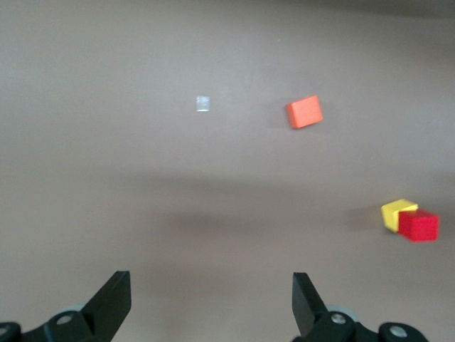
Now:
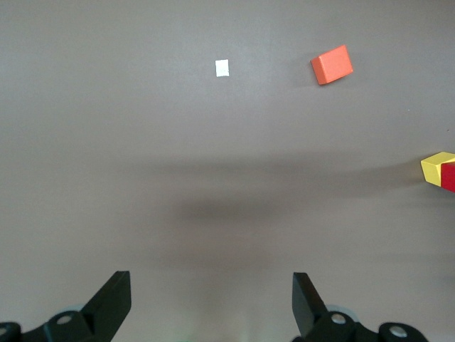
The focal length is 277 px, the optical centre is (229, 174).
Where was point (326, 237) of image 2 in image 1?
[290, 272]
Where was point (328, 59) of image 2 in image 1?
[301, 106]
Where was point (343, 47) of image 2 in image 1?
[315, 96]
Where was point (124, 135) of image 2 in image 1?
[103, 156]
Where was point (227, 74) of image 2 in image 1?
[207, 109]
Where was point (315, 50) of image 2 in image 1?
[290, 97]
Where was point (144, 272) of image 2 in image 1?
hidden
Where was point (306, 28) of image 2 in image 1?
[283, 76]
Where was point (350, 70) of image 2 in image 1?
[321, 118]
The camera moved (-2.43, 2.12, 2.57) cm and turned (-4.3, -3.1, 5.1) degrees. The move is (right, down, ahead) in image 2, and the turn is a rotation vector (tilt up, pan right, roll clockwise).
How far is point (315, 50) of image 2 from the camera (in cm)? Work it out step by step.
In image 1: (290, 97)
Lens distortion: small
Without the rotation = (290, 97) rotated by (4.3, 3.1, -5.1) degrees = (299, 67)
Parallax in y = 67 - 50 = 17 px
Pixels from centre = 67 - 174 = -107 px
Depth = (focal length * move down - pixels from centre * move ahead) / parallax = (277 * 2.12 - (-107) * 2.57) / 17 = (587.24 - (-274.99)) / 17 = 862.23 / 17 = 50.7 cm
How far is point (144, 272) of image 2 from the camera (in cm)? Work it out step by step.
In image 1: hidden, so can't triangulate
Depth by eye ≈ 62.9 cm
